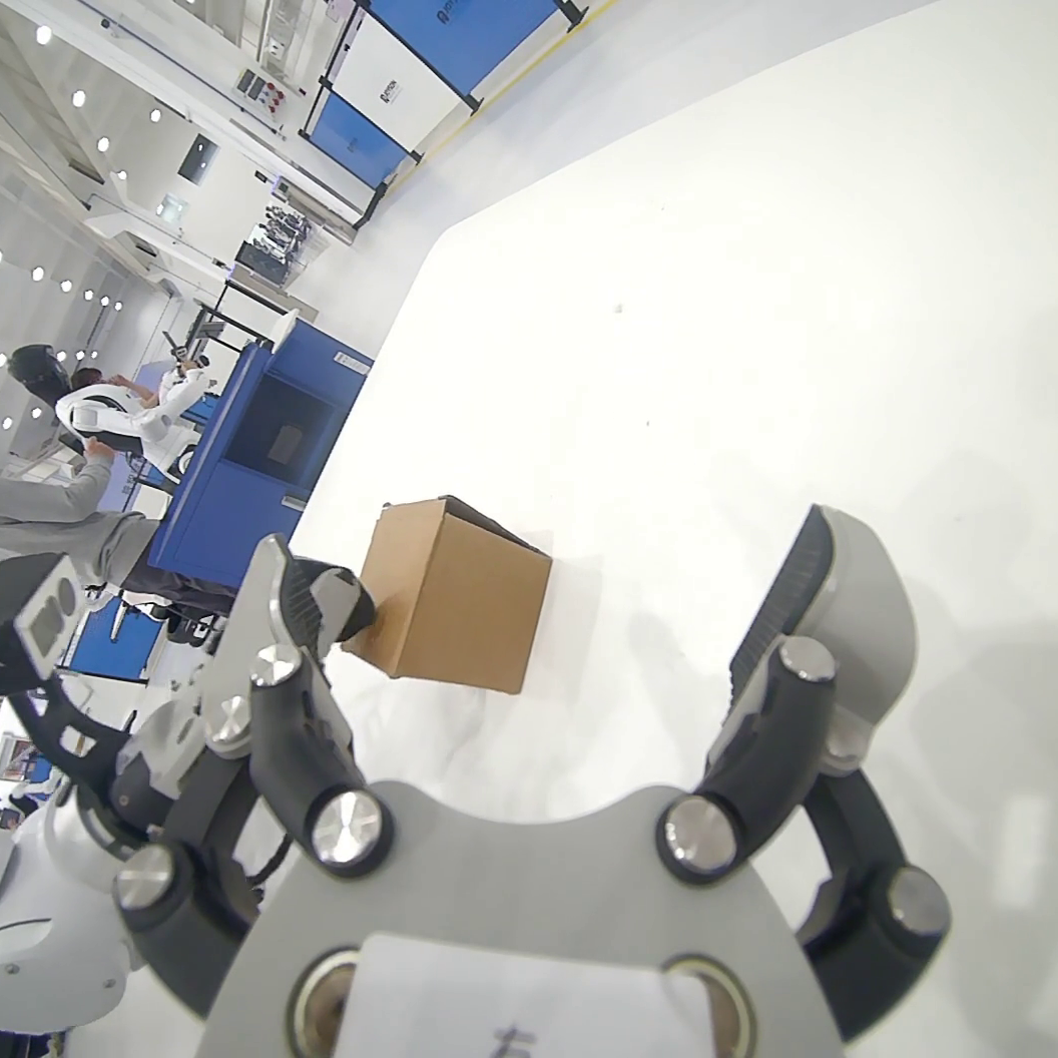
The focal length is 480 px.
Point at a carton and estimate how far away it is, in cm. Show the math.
Position in the image: (452, 591)
Edges: (429, 679), (471, 508)
Apparent size = sqrt((471 - 429)**2 + (679 - 508)**2) = 176 px
Real size ~ 8.9 cm
Depth = focal length * real size / apparent size = 480 * 8.9 / 176 = 24.3 cm
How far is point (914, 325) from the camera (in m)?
0.188
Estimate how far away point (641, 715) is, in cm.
21.1
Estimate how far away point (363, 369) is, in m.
1.166
